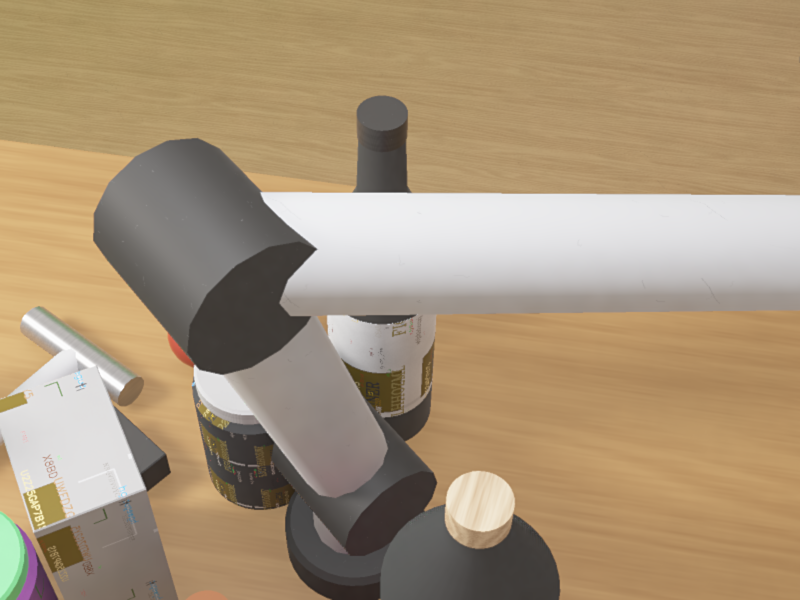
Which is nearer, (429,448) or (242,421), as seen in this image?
(242,421)

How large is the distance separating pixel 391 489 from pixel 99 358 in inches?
11.79

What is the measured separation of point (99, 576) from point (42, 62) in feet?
6.440

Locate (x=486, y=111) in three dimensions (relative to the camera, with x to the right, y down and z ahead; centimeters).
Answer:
(17.2, -37.6, 243.0)

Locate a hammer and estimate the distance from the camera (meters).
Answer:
[75,357], 0.935 meters

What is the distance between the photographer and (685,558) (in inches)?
33.92

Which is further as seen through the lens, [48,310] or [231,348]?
[48,310]

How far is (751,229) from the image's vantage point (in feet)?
1.865

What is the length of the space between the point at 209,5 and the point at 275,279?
2.224 metres

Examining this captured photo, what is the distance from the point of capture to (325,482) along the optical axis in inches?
28.69

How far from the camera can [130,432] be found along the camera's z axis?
889 millimetres

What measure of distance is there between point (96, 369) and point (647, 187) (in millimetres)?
1709

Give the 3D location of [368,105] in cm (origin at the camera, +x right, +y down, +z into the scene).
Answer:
(-1.8, -11.3, 71.0)

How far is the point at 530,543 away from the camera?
574 millimetres

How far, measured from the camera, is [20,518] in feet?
2.869

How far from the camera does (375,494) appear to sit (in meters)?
0.740

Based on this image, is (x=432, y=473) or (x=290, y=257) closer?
(x=290, y=257)

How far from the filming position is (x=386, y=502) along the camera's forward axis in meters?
0.754
